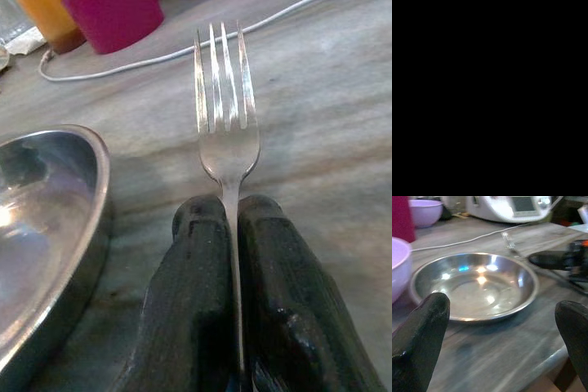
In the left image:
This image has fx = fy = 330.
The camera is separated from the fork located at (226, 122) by 0.157 m.
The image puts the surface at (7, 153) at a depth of 0.189 m.
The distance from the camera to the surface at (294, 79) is 0.175 m.
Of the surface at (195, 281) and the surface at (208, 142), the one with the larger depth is the surface at (208, 142).
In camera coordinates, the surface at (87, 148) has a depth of 0.153 m.
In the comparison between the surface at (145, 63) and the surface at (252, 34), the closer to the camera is the surface at (252, 34).
